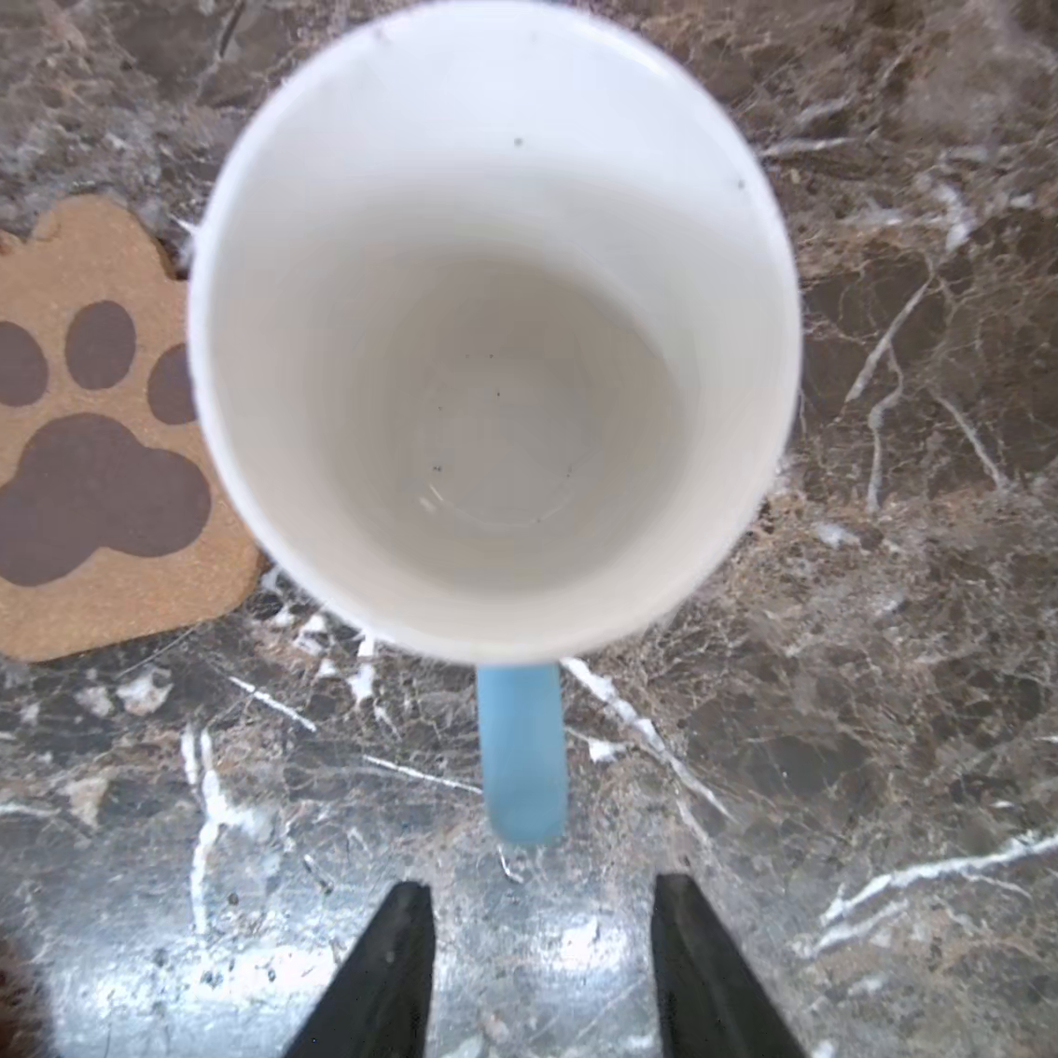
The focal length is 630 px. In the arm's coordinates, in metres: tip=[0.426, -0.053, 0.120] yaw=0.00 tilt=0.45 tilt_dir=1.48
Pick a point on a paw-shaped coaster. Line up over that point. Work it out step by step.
Paw-shaped coaster: at (31, 437)
Spot straight below the gripper: (522, 716)
Gap right in the picture ~ -0.143 m
Gap up in the picture ~ 0.082 m
Picture right, in the arm's axes = (cos(yaw), sin(yaw)) = (cos(0.00), sin(0.00)) = (1.000, 0.000)
Picture up, in the arm's axes = (-sin(yaw), cos(yaw)) = (0.000, 1.000)
Move = gap right * picture right + gap up * picture up = -0.143 * (1.000, 0.000) + 0.082 * (0.000, 1.000) = (-0.143, 0.082) m
Target = tip + move = (0.426, -0.053) + (-0.143, 0.082) = (0.283, 0.029) m
Distance to move = sqrt((-0.143)**2 + 0.082**2) = 0.165 m
Lined up before the move (within 0.02 m)? 0.165 >= 0.02, so no
